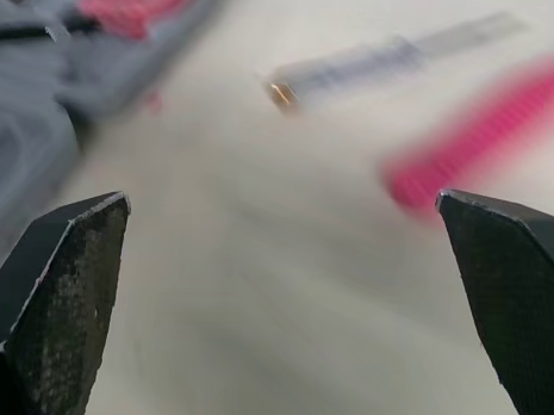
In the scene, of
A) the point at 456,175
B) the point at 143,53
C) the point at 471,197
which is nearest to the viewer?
the point at 471,197

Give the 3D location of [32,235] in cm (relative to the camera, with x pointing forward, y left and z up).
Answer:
(6.7, 3.7, -0.4)

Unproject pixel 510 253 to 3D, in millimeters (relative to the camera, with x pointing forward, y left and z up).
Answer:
(78, -38, -7)

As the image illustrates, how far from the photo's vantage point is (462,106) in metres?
0.188

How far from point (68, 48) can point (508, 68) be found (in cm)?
19.3

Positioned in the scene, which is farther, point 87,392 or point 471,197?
point 471,197

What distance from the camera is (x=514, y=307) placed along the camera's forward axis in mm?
77

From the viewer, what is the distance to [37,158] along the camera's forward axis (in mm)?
164

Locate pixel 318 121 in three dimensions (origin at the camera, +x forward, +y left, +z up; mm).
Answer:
(186, -16, 35)

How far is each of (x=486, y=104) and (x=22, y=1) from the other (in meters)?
0.237

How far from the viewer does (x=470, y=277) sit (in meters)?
0.093

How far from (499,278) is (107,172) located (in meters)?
0.138

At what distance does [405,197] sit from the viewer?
16.1 cm

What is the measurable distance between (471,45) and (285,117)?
0.306ft

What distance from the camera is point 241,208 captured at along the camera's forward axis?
16.2 centimetres

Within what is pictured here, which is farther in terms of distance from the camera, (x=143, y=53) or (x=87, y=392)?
(x=143, y=53)

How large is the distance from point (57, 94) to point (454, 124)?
15.8 centimetres

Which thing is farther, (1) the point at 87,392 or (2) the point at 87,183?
(2) the point at 87,183

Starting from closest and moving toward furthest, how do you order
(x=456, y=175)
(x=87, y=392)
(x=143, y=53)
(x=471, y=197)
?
(x=87, y=392) < (x=471, y=197) < (x=456, y=175) < (x=143, y=53)

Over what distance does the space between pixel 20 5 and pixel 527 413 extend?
0.275 metres

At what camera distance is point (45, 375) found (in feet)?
0.196

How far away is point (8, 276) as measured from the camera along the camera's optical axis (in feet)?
0.197

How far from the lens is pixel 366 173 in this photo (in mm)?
169
